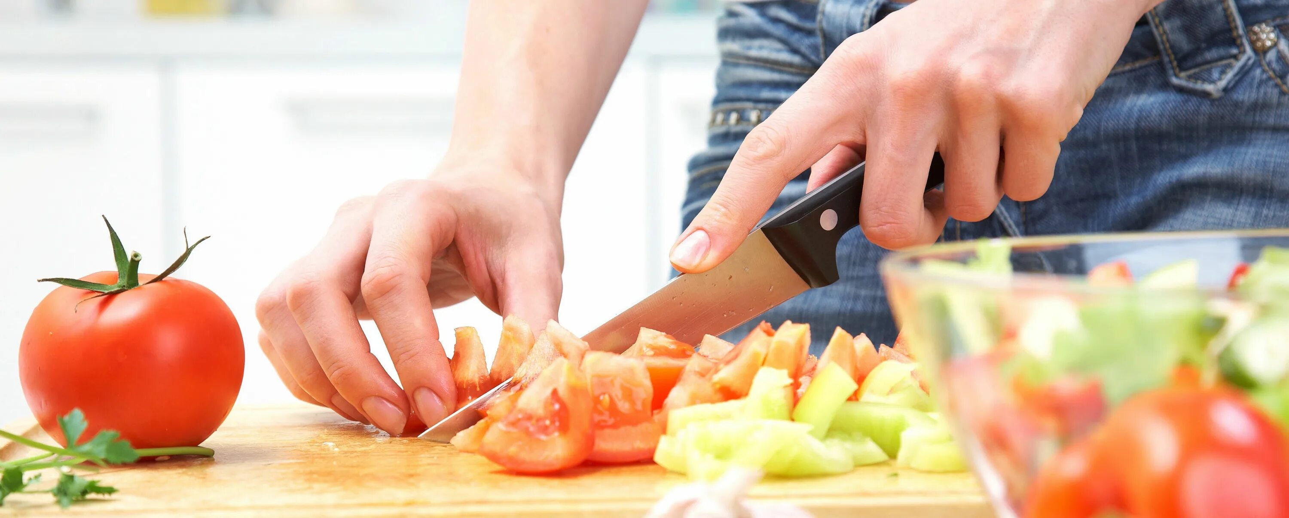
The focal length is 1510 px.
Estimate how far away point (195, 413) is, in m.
0.51
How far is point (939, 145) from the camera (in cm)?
55.7
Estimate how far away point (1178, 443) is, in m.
0.31
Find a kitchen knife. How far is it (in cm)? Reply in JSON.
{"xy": [734, 281], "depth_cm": 57.0}
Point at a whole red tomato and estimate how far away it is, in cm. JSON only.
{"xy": [134, 358], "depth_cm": 49.6}
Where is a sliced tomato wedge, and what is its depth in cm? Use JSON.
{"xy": [544, 424], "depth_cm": 48.3}
